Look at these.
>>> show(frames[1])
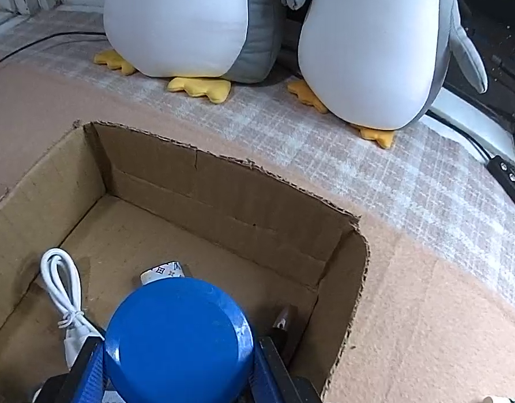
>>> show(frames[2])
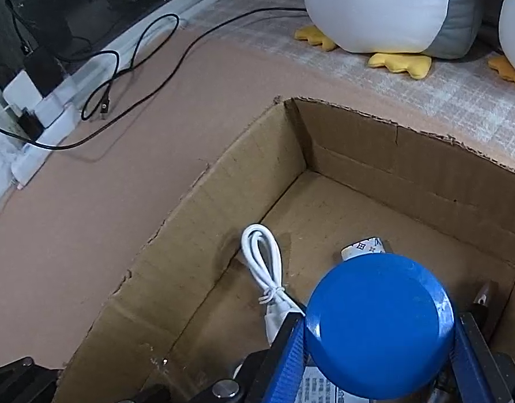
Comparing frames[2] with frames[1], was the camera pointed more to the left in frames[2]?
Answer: Yes
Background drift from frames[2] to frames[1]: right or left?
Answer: Left
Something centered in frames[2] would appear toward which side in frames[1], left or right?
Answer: Left
